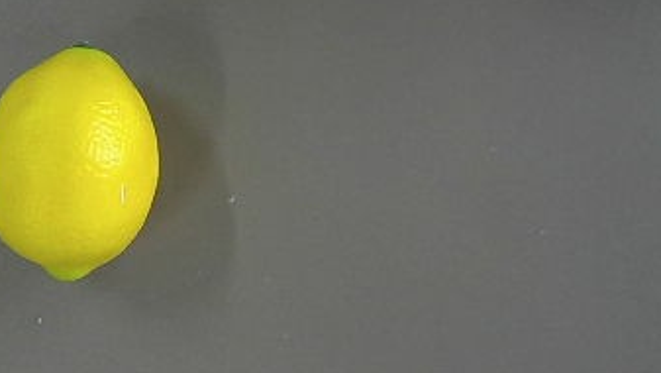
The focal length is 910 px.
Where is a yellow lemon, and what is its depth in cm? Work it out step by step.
Position in the image: (71, 161)
Endpoints: (14, 82), (125, 248)
Span in pixels = √((125 − 14)² + (248 − 82)²) = 200 px
Real span ≈ 7.7 cm
Distance from the camera = focal length × real span ÷ span in pixels = 910 × 7.7 ÷ 200 = 35.0 cm
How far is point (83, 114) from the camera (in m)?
0.342
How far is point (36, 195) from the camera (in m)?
0.333
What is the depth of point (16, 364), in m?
0.388
